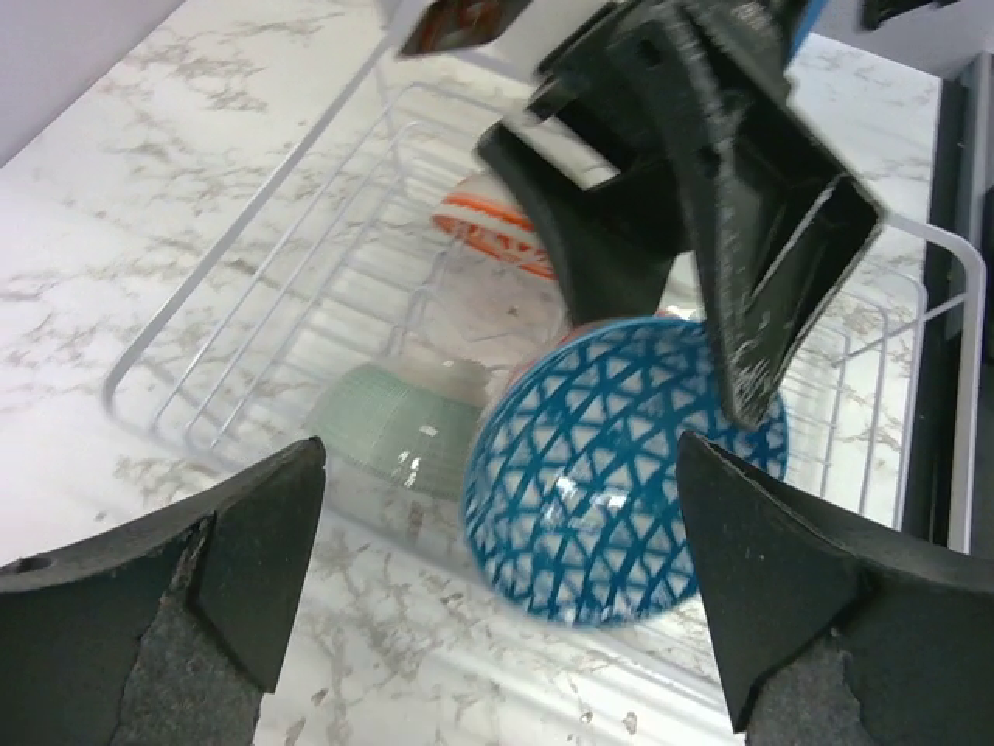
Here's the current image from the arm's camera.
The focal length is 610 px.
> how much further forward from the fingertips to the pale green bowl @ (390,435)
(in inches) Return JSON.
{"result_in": 2.8}
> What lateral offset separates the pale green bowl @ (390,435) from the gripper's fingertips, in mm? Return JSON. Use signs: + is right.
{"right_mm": -50}
